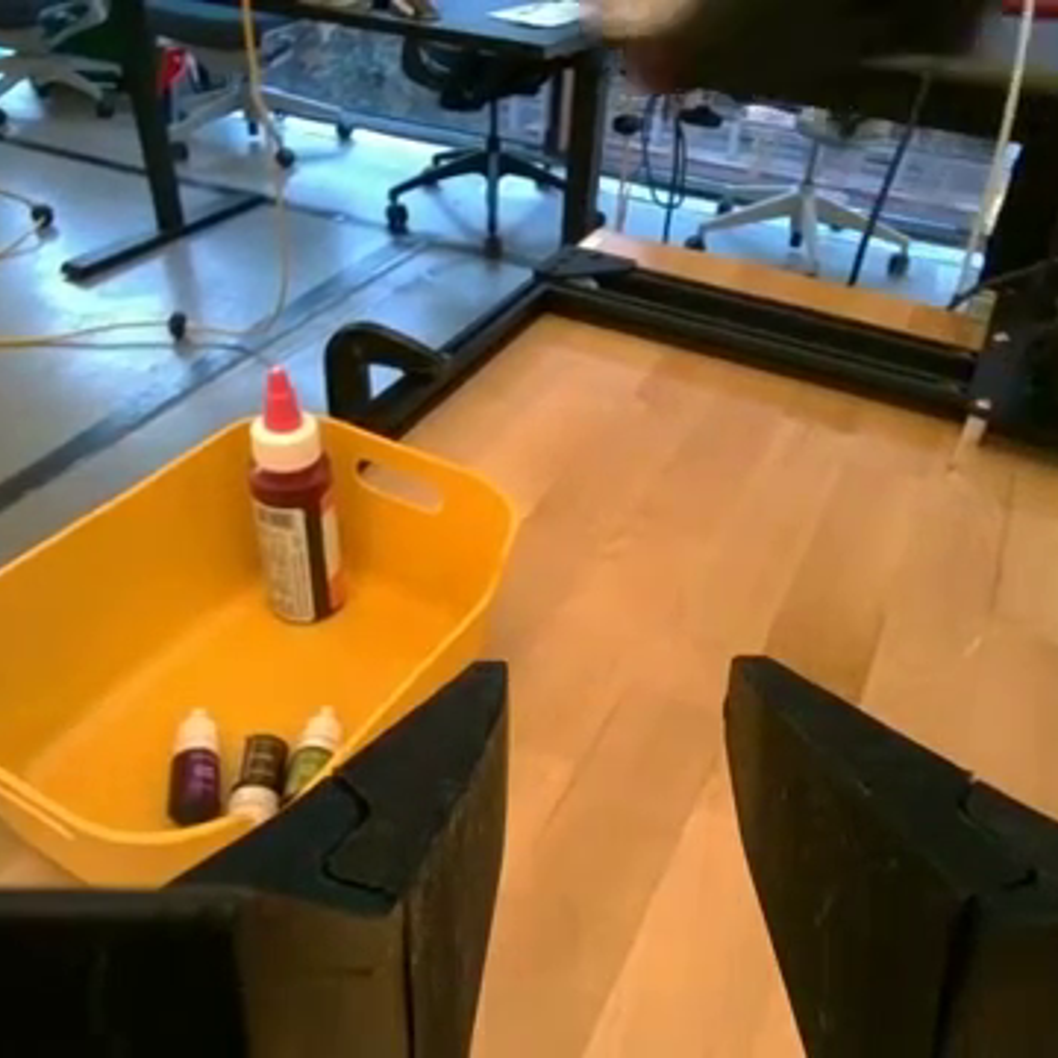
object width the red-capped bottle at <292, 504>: 31 millimetres.
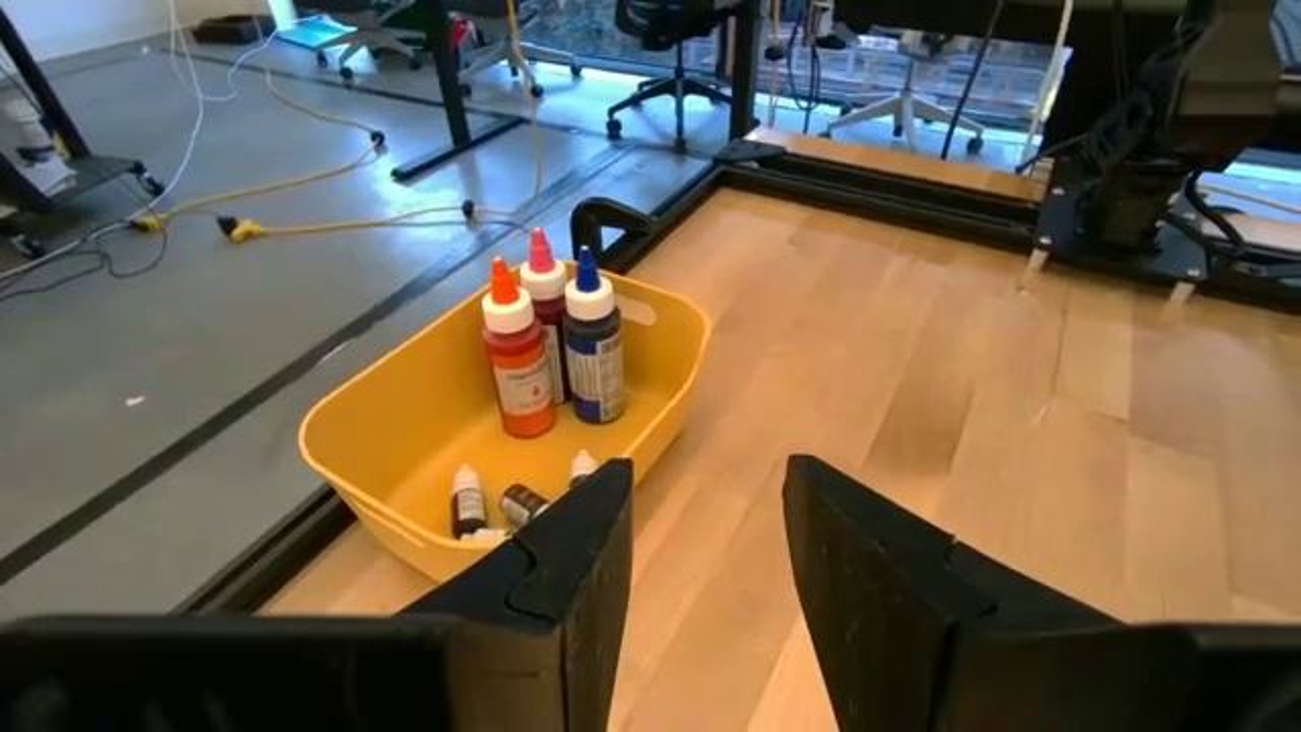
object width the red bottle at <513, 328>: 33 millimetres.
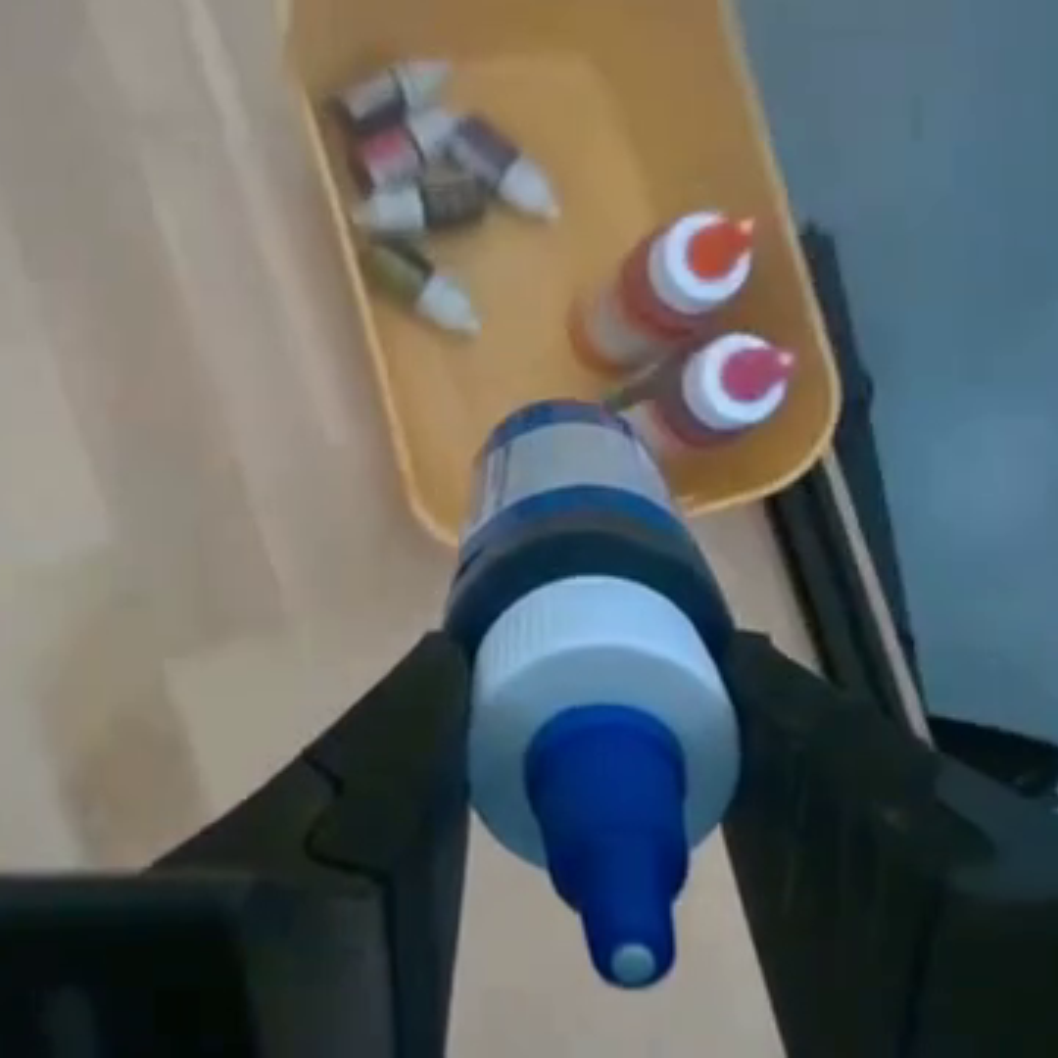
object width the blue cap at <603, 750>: 12 millimetres.
